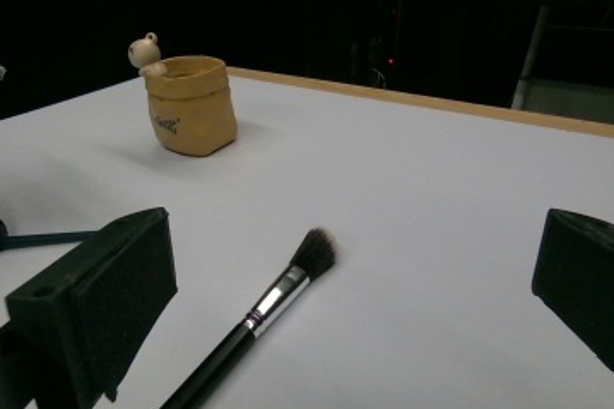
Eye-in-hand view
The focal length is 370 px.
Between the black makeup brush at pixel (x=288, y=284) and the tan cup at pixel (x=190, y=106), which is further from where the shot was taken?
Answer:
The tan cup sits farther back.
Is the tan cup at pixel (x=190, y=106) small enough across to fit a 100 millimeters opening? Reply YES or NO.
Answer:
YES
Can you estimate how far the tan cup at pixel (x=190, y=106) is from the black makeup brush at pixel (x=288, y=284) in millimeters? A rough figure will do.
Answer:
It comes to 208 millimeters.
